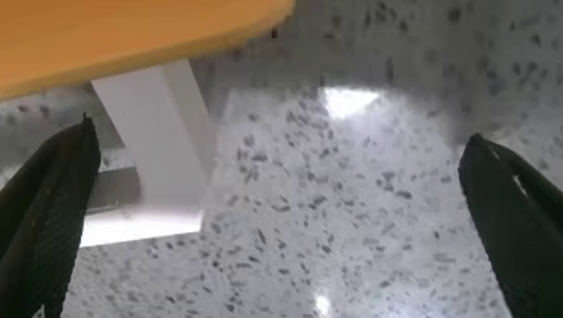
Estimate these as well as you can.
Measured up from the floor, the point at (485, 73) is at 0.0 in.
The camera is 4.5 in above the floor.
